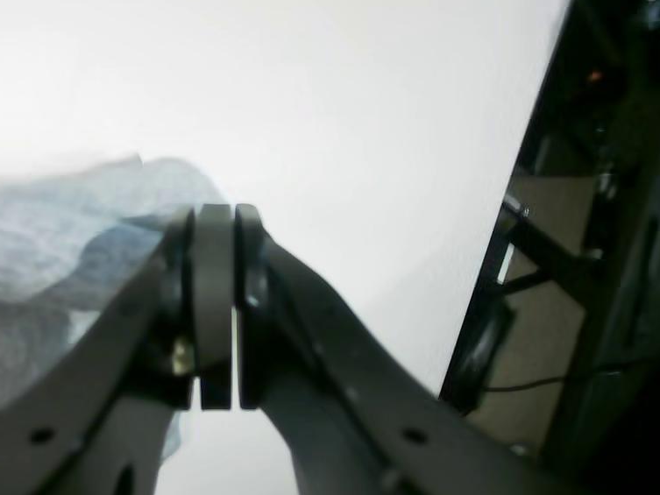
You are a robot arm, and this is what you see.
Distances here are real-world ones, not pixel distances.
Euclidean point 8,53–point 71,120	34 mm.
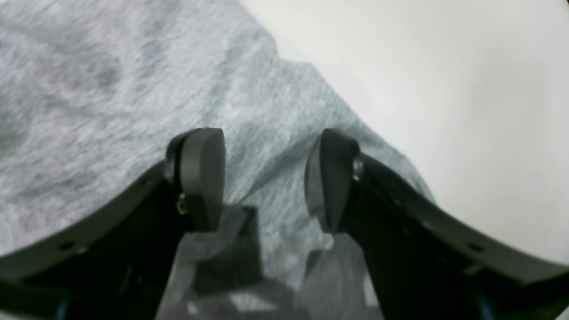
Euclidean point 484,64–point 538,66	49 mm.
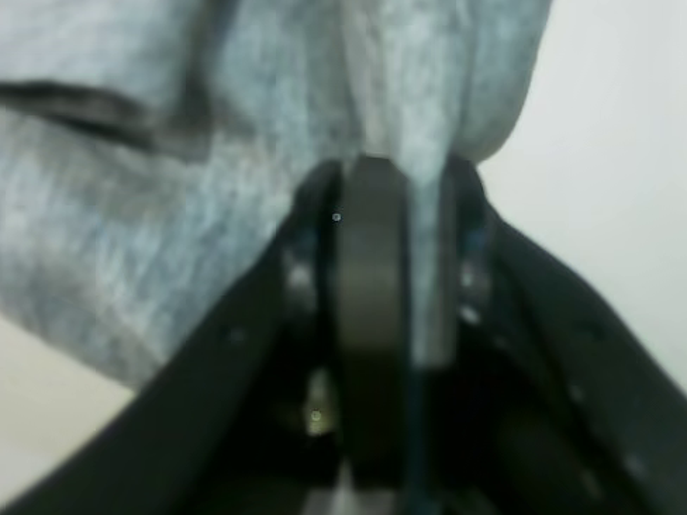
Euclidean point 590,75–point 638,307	32 mm.
